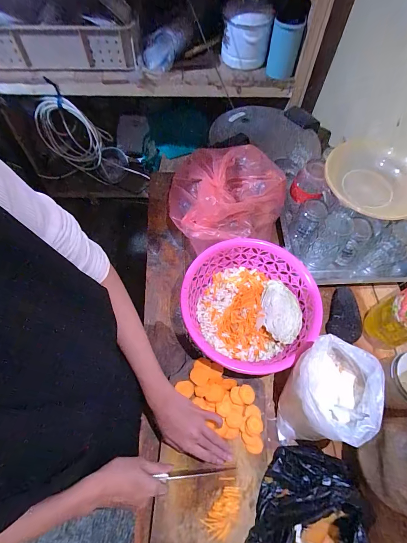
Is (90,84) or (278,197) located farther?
(90,84)

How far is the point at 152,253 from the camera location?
0.679m

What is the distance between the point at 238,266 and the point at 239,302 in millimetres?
83

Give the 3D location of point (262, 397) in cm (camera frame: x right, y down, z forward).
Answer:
(10.9, 23.4, 53.4)

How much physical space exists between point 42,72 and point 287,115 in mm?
972

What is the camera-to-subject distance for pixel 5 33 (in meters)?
1.083

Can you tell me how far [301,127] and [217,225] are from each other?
703 mm

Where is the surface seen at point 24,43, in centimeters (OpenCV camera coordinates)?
(-68.1, -87.1, 109.8)

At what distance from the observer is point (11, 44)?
1.111m

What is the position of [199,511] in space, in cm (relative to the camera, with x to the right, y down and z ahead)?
(-0.6, 37.4, 44.9)

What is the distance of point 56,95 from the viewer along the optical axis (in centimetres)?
118.4

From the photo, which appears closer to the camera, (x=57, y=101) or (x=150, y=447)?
(x=150, y=447)

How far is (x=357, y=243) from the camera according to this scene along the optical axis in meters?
0.636

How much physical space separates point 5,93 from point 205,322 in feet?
4.460

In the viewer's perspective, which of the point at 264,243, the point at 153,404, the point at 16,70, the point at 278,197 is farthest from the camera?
the point at 16,70

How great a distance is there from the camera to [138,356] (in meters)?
0.461

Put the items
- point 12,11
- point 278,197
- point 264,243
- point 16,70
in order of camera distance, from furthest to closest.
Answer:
point 16,70 → point 12,11 → point 278,197 → point 264,243

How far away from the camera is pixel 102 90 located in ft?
3.698

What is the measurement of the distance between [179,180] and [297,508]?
2.262ft

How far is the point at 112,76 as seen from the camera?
1.134m

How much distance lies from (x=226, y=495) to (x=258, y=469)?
6.5 centimetres

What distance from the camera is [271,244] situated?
0.603 meters
